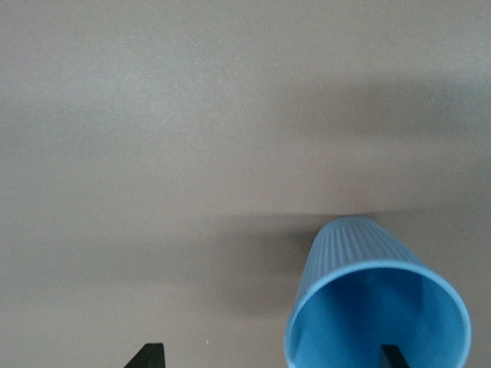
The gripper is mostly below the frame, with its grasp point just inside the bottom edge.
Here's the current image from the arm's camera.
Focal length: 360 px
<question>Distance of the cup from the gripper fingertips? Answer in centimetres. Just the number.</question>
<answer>11.2</answer>
